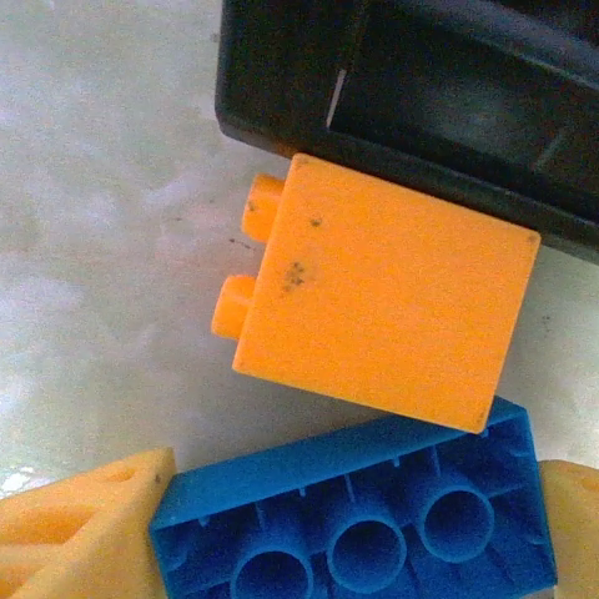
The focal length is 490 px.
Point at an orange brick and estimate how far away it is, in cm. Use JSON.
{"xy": [384, 307], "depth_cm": 7.0}
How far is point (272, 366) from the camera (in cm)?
6.8
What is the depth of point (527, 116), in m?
0.06
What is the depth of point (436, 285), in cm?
7.1
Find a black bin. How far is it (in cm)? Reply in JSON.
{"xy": [481, 112], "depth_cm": 6.4}
